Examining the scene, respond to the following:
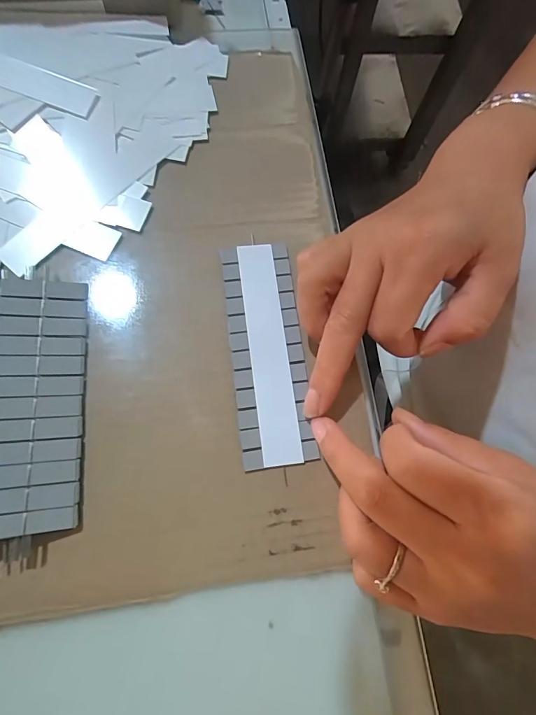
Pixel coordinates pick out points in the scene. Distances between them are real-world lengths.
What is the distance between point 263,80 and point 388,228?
0.171 metres

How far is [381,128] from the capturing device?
1.102 meters

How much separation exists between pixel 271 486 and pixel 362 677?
97 millimetres

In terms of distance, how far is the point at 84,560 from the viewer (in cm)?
18.4

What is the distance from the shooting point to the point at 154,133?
0.820 ft

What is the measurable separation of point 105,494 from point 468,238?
208mm

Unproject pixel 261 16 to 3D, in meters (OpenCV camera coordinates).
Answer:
(-0.005, -0.259, 0.297)

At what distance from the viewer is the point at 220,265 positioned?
0.755 feet

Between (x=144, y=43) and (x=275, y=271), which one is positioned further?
(x=144, y=43)

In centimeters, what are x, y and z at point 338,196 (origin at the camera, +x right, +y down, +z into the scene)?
(22.0, -50.6, 122.9)

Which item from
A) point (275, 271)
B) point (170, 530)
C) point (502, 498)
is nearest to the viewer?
point (502, 498)

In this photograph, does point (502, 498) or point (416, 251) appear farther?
point (416, 251)

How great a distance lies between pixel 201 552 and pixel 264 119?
265mm

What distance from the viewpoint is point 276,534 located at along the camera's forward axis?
0.193 meters

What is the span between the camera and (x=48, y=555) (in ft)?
0.604

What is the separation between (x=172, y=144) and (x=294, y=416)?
0.618ft

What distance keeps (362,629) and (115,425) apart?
16.1 centimetres

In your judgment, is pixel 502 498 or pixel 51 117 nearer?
pixel 502 498

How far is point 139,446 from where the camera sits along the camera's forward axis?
0.663 feet

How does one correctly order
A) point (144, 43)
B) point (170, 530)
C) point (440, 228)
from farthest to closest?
point (144, 43), point (170, 530), point (440, 228)

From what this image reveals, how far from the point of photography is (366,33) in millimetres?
791

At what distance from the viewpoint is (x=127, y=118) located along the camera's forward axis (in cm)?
24.7

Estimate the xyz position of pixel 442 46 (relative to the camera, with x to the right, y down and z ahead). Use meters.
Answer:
(0.388, -0.691, 0.871)
